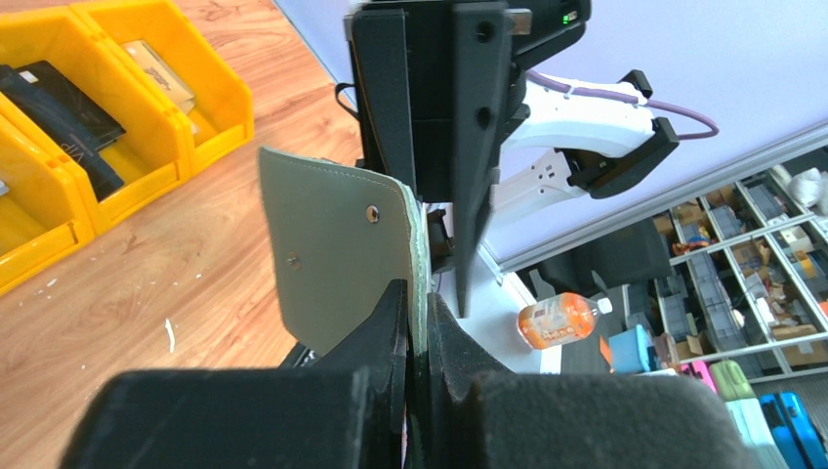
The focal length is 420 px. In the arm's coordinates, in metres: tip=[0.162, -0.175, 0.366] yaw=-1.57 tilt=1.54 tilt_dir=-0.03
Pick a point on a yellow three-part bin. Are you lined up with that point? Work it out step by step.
Yellow three-part bin: at (56, 217)
Where the gripper would land if lowered vertically: (115, 436)
Offset right in the picture ≈ -0.119 m
Offset up in the picture ≈ 0.147 m
Picture right, in the arm's axes = (cos(yaw), sin(yaw)) = (cos(-1.57), sin(-1.57)) = (0.001, -1.000)
Picture up, in the arm's axes = (-sin(yaw), cos(yaw)) = (1.000, 0.001)
Move = offset right · picture right + offset up · picture up = -0.119 · (0.001, -1.000) + 0.147 · (1.000, 0.001) = (0.147, 0.119) m
Goal = tip + move = (0.162, -0.175) + (0.147, 0.119) = (0.309, -0.056) m
Distance to move = √(0.147² + 0.119²) = 0.189 m
Lined up (within 0.02 m)? 0.189 ≥ 0.02, so no
